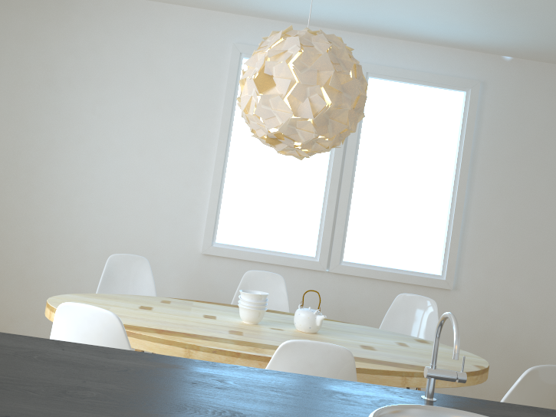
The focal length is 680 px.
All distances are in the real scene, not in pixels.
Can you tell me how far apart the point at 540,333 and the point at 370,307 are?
1.30 meters

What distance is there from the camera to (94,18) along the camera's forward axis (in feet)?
16.2

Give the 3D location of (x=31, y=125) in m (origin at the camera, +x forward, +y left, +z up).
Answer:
(4.91, 1.82, 0.61)

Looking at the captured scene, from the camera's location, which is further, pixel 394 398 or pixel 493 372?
pixel 493 372

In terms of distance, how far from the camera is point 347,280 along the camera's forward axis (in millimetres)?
5115

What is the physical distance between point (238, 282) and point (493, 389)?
207 cm

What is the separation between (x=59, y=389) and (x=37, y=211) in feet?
12.9

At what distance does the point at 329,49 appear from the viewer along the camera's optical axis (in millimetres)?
3103

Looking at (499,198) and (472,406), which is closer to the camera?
(472,406)

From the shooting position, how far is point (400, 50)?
511 cm

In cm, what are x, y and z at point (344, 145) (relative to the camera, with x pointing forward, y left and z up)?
(510, -50, 48)

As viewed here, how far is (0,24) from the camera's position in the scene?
16.0 ft

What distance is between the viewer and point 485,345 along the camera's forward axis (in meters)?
5.20

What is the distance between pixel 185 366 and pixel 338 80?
6.06 ft

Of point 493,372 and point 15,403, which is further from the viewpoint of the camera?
point 493,372

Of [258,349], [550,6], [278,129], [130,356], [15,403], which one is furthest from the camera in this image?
[550,6]

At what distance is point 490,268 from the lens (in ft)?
17.0

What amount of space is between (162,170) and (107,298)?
5.35ft

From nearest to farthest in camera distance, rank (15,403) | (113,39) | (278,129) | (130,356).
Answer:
(15,403) < (130,356) < (278,129) < (113,39)

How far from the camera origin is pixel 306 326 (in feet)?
11.3

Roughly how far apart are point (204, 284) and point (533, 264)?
248 cm

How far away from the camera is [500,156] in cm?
519

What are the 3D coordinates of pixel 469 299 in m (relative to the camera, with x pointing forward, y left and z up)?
(5.19, -1.43, -0.68)
